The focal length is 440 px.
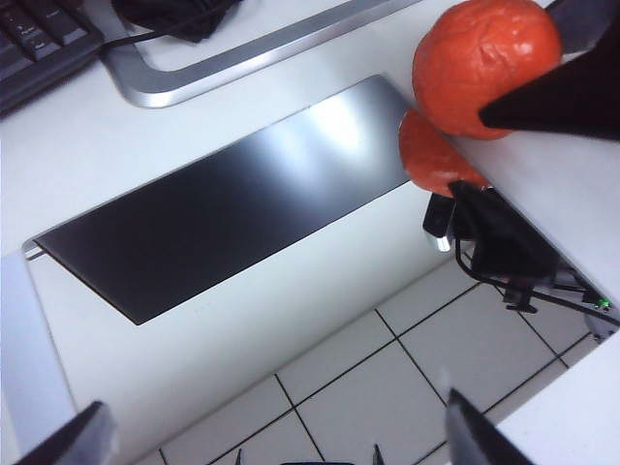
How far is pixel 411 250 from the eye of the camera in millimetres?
235

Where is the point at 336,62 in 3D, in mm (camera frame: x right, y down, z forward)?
(12, -116, 298)

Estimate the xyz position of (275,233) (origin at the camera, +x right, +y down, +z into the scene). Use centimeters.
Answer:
(-2.3, 0.0, 23.4)

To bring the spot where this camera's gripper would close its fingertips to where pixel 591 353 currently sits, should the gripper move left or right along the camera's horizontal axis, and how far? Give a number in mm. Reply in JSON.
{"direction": "right", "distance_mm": 134}

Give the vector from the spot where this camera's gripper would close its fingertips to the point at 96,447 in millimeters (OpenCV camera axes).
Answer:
(-35, 5, -7)

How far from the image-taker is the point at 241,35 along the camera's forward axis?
312 millimetres

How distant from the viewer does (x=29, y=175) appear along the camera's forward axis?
10.19 inches

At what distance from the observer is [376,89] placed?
0.283m

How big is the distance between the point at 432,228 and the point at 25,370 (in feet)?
0.685

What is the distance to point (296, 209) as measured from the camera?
241 millimetres

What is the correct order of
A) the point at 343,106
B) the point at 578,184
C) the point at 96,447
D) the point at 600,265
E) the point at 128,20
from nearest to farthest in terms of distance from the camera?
the point at 96,447 < the point at 600,265 < the point at 578,184 < the point at 343,106 < the point at 128,20

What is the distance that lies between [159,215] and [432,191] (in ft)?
0.499

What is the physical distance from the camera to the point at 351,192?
24.6cm

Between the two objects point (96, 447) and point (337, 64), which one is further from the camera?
point (337, 64)

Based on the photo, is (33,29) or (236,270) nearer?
(236,270)

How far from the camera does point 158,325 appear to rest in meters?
0.214

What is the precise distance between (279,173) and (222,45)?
0.120 meters

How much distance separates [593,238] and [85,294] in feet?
0.852

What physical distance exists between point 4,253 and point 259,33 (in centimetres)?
21.2

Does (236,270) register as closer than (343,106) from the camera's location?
Yes

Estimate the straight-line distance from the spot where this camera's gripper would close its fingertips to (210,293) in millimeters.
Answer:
133

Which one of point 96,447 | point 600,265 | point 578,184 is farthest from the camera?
point 578,184

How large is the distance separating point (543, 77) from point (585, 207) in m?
0.081

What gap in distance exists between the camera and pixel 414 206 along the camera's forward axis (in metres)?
0.242

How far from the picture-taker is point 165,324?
0.214 meters

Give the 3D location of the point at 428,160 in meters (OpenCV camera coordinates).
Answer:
(0.064, -0.043, 0.255)

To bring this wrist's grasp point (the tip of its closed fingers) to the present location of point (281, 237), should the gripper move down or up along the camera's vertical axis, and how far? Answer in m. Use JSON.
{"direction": "up", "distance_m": 0.036}
